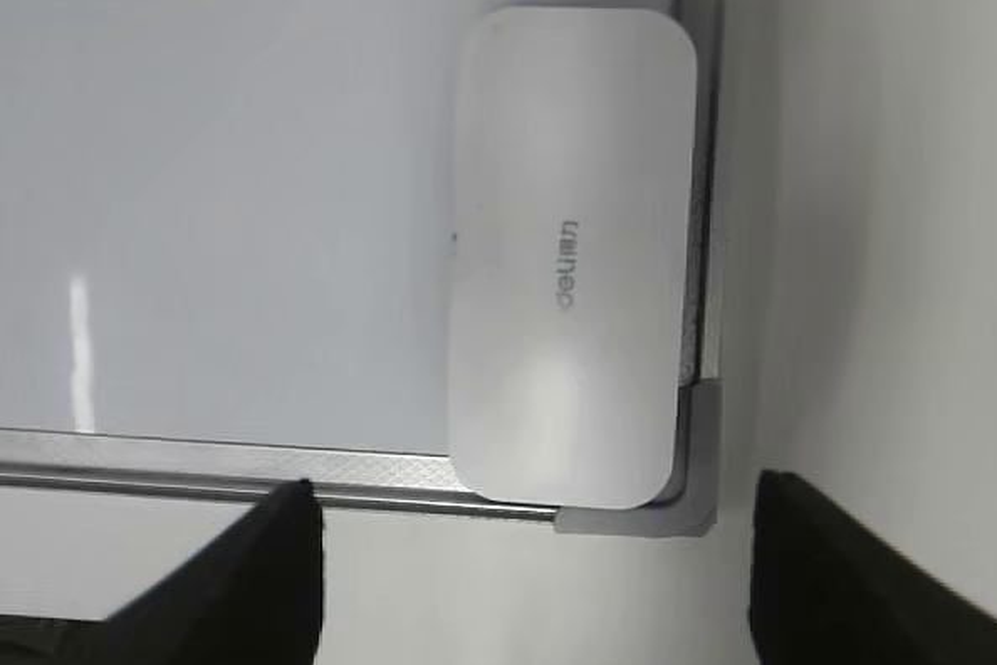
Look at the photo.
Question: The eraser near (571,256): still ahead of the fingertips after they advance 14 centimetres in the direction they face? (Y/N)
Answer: N.

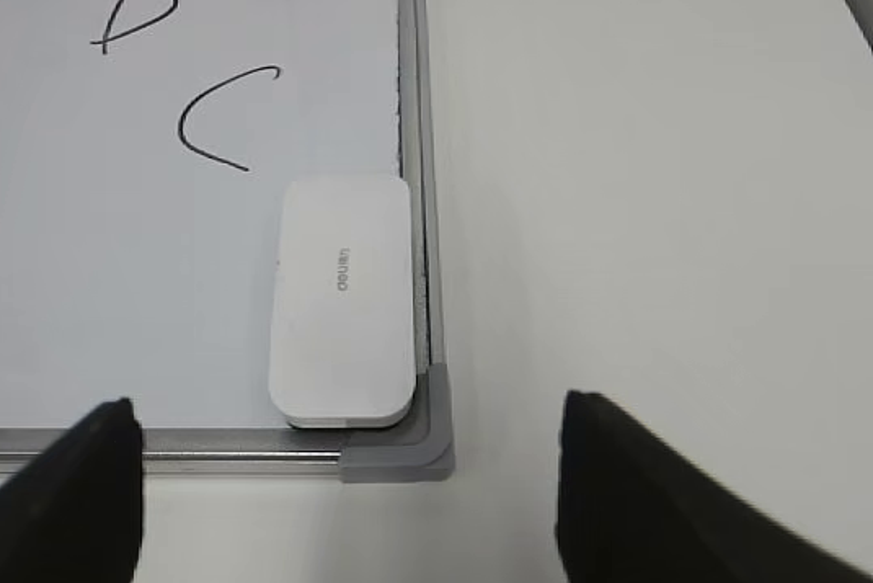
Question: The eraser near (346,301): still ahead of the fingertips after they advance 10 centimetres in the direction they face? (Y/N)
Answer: Y.

